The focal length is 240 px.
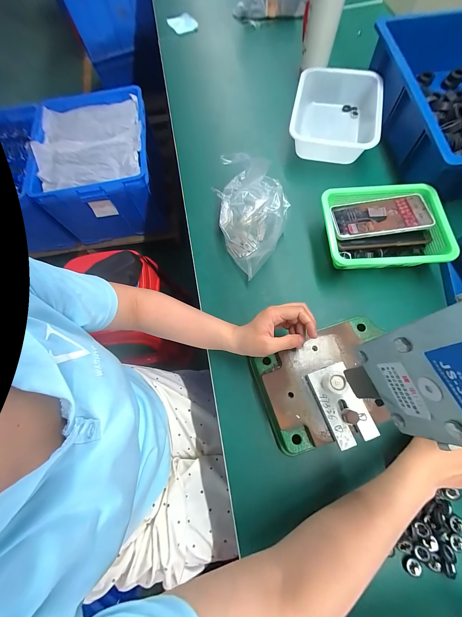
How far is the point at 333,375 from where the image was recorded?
33.4 cm

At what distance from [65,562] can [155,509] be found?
1.010ft

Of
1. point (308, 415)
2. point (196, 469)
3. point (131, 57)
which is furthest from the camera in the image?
point (131, 57)

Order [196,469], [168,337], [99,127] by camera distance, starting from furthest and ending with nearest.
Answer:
1. [99,127]
2. [196,469]
3. [168,337]

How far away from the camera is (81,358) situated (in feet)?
0.89

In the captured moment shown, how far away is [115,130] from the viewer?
1096mm

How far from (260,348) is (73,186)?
110.5 cm

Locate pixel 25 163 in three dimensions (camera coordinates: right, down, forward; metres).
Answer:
(-0.907, -0.637, 1.063)

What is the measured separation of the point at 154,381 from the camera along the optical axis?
1.735 feet

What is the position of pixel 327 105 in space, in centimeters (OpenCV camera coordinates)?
(24.8, -52.0, 61.8)

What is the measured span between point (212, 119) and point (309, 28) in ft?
2.28

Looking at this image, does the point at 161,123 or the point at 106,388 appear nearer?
the point at 106,388

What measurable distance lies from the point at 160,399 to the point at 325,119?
774 millimetres

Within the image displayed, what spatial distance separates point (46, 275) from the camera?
265mm

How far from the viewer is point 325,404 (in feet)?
1.12

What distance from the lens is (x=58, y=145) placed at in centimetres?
105.1

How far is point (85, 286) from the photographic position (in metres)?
0.33

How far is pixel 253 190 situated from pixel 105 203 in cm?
92.1

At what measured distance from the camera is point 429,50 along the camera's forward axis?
621 mm

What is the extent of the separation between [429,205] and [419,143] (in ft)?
0.41

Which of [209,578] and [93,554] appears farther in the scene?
[209,578]

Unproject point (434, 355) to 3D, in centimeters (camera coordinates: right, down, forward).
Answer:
(11.7, 2.7, 13.9)

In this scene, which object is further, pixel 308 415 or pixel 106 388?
pixel 308 415
